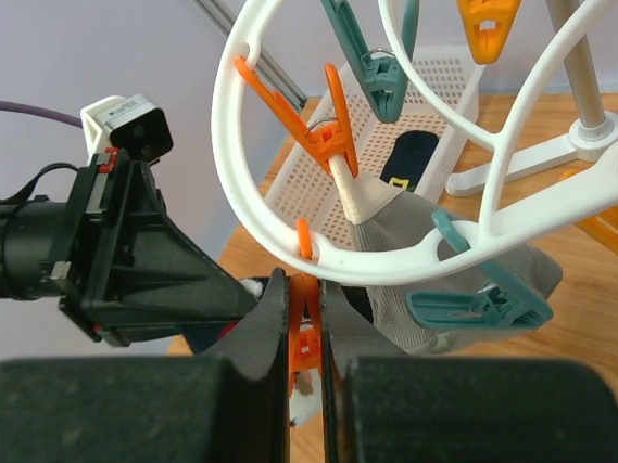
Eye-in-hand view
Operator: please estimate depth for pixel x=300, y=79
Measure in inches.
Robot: It's roughly 35.8 in from the lens.
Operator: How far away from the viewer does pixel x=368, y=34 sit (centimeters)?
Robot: Approximately 67.9 cm.
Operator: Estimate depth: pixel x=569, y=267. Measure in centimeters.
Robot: Close to 46.6 cm.
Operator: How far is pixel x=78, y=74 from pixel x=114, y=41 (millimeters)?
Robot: Straight line: 84 mm.
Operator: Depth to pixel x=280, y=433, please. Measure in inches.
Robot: I'd say 2.5 in.
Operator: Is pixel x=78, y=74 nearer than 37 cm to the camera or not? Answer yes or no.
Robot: no
